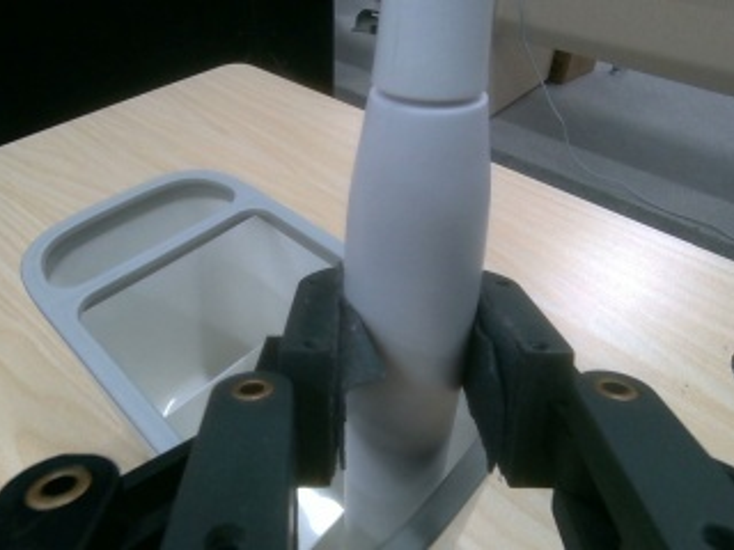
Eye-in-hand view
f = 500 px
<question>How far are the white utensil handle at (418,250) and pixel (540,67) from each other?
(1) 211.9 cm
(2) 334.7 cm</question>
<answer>1</answer>
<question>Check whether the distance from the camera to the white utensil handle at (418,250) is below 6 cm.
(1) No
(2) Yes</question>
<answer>1</answer>
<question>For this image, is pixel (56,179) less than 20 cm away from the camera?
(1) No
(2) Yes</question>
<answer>1</answer>
